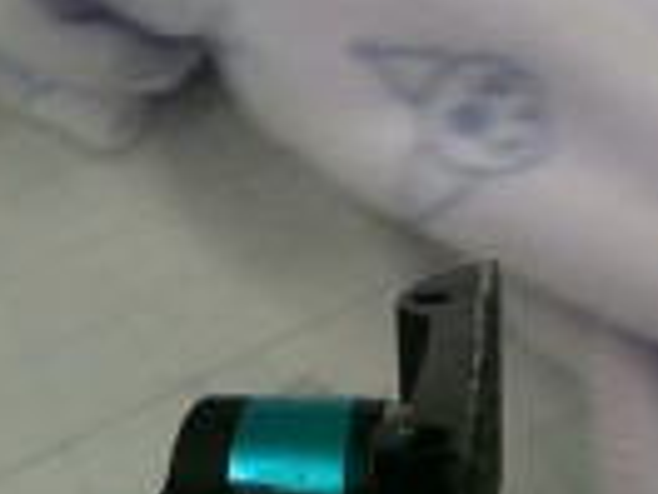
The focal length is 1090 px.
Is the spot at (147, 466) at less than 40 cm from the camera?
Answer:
yes
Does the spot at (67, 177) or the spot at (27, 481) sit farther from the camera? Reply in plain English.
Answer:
Looks like the spot at (67, 177).
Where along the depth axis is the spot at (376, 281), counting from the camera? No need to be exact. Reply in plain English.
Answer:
I'd say 20 cm.
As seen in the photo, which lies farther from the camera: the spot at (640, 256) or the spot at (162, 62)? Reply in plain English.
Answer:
The spot at (162, 62).
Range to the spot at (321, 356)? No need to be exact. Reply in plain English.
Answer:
Roughly 19 cm from the viewpoint.
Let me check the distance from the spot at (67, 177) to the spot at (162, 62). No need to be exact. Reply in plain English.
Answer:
3 cm
